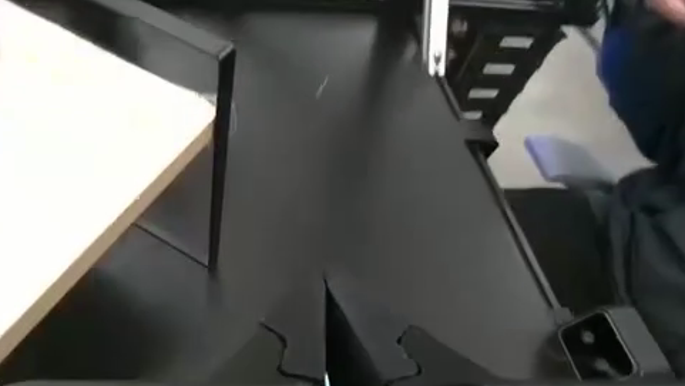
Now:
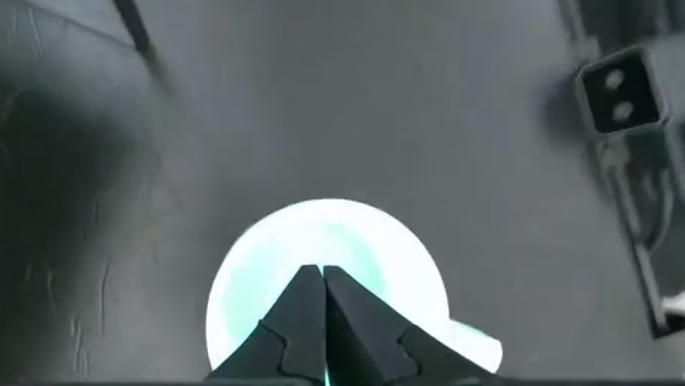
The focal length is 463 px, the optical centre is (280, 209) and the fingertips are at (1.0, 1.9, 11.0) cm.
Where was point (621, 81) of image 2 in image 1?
[593, 341]
